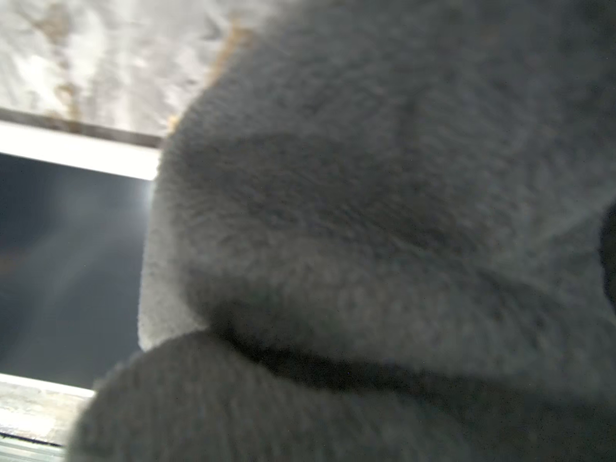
Compute the norm of the vector from the spot at <442, 390> to the spot at <55, 127>. (in centimeters) Leave out the unit.
=> 11.5
distance camera the spot at <93, 327>
(in centimeters) Leave out the unit.
=> 10.9
Camera distance of the spot at <55, 127> in centimeters? Leave out the unit.
=> 6.6
What distance separates the spot at <96, 182> from the spot at <149, 98> in centimeters? Leave out the unit.
=> 3.3
Less than 8 cm between the lens and the spot at <442, 390>? (yes/no)
=> Yes
Looking from the camera, how much further away is the spot at <56, 346> than the spot at <97, 190> in centimeters? Leave out the unit.
=> 4.3
How far from the camera would you say the spot at <149, 98> is in centimeters? Leave out the unit.
=> 6.3
Estimate the distance from the camera to the spot at <96, 182>. (in centimeters) Leave out the unit.
=> 7.4
